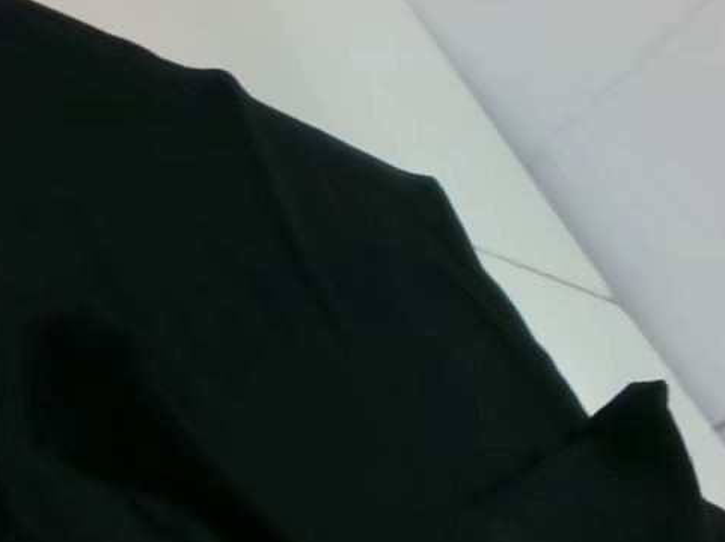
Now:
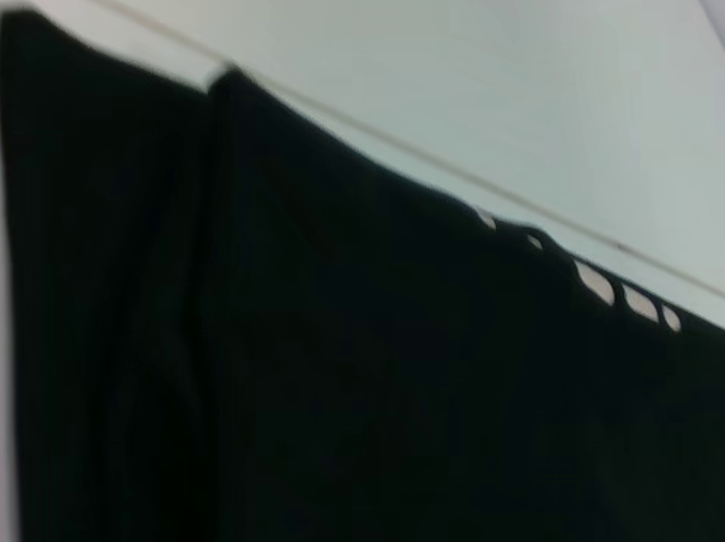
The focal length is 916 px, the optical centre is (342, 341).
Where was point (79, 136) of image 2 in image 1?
out of view
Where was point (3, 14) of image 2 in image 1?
out of view
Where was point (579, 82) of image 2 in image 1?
[307, 71]
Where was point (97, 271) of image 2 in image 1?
out of view
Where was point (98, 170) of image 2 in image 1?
out of view
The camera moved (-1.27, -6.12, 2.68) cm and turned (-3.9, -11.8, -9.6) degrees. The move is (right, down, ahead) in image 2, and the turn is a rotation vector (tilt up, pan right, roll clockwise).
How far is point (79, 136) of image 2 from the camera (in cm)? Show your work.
Match in image 1: out of view, so can't triangulate
Depth: about 29.1 cm
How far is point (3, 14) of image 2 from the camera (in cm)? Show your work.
Match in image 1: out of view, so can't triangulate
Depth: about 29.7 cm
